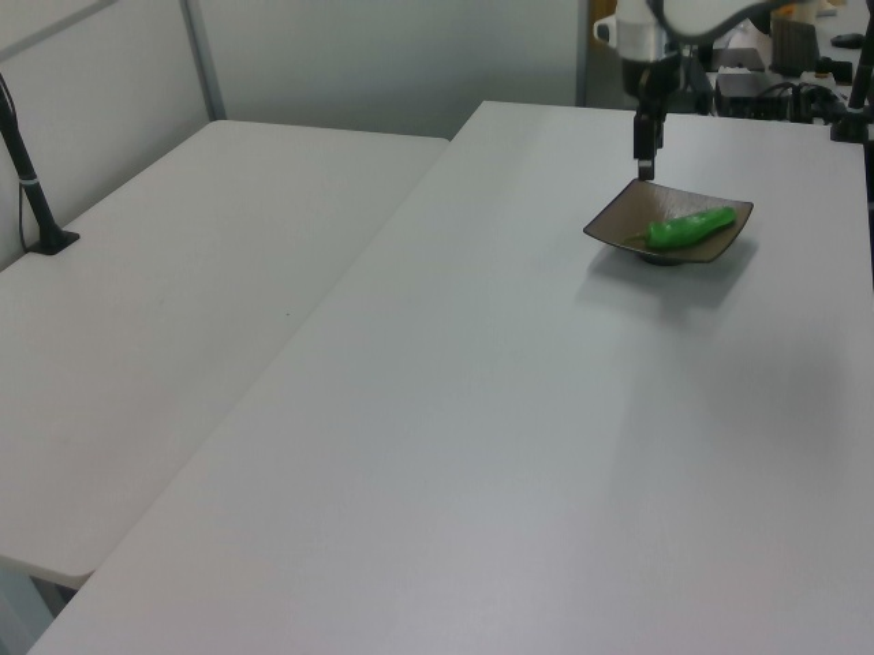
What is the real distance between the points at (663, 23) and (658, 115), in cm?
19.8
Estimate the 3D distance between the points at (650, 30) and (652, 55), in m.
0.032
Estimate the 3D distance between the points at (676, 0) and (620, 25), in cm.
15.5
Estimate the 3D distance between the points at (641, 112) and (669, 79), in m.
0.054
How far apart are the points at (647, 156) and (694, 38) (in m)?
0.205
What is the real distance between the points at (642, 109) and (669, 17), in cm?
19.6
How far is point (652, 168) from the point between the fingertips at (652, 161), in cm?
5.3
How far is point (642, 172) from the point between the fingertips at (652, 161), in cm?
5.9
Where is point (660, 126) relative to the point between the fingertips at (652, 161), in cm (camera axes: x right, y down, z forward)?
-0.8, -3.3, -7.5
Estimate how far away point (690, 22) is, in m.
0.915
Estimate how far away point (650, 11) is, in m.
1.024
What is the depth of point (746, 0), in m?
0.886
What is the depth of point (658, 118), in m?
1.126
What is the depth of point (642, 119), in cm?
109.2
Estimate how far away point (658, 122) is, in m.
1.126
